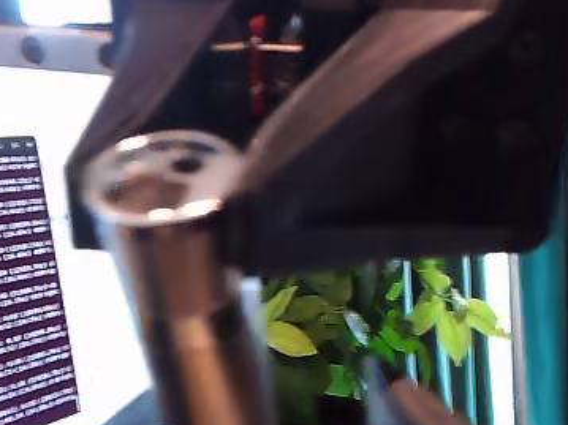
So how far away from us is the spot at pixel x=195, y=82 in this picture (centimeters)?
I'd estimate 10.9 cm.
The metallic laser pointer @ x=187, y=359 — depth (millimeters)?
I'd say 79 mm.
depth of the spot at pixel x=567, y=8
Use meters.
The depth is 0.124 m.
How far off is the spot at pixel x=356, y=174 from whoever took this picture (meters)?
About 0.109 m from the camera.
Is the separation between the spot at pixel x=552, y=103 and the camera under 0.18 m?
yes
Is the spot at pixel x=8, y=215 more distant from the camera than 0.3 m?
yes
